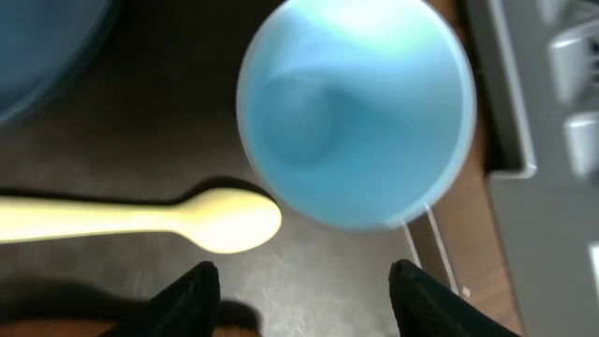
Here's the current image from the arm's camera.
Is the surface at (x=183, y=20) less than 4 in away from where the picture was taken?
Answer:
No
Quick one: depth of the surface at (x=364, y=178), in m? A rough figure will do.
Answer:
0.12 m
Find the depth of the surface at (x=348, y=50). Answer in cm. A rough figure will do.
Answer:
12 cm
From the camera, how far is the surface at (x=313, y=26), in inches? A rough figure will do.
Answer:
4 in
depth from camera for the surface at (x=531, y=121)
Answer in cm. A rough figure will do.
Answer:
17 cm
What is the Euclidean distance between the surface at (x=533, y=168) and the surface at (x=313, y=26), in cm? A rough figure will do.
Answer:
15 cm
